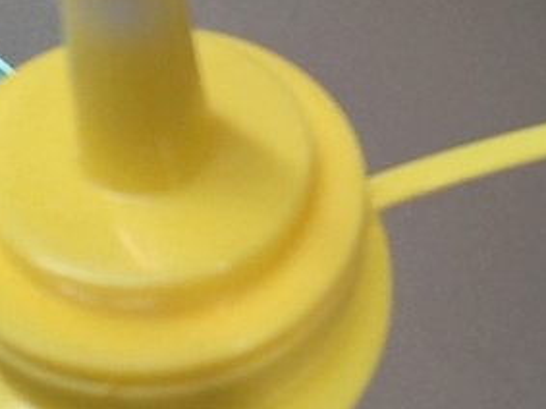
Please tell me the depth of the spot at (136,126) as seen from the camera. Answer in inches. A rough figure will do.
2 inches
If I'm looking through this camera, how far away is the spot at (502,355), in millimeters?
261 millimeters
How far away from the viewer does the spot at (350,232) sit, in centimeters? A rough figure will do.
7 centimeters
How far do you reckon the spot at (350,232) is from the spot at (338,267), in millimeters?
4 millimeters
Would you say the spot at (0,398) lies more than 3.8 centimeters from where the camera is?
yes
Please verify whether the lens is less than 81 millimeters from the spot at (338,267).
yes
